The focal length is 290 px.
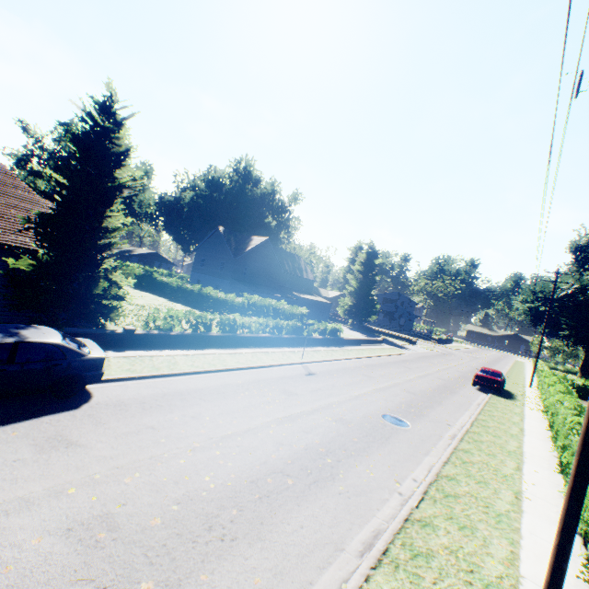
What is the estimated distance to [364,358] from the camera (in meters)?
24.9

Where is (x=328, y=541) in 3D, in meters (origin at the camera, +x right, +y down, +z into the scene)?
(0.61, 4.47, 5.33)

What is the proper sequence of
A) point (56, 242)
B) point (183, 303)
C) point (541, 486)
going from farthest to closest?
1. point (183, 303)
2. point (56, 242)
3. point (541, 486)

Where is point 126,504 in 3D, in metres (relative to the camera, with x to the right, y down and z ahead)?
(-2.92, 3.66, 5.12)

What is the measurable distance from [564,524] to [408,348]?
36.6 meters

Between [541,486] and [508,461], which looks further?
[508,461]

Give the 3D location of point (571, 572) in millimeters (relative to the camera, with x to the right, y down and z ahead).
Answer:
(5440, 5458, 5773)

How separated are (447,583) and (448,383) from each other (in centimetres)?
1977

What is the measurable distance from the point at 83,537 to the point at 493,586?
265 inches

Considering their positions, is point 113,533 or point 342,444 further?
point 342,444

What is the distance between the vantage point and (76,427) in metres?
6.93

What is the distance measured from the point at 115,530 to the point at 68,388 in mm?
5006

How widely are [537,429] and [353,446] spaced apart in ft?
40.8

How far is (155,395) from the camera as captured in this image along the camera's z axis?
31.1 feet

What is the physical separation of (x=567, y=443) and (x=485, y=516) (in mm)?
6916

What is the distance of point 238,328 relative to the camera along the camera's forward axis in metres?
20.0

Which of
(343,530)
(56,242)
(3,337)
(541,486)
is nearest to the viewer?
(343,530)

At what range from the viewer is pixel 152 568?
4176mm

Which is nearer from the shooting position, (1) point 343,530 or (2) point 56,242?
(1) point 343,530

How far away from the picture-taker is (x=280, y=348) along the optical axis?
67.6 ft

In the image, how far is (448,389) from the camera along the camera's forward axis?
2012 centimetres

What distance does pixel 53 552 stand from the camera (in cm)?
408

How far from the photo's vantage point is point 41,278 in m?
12.6
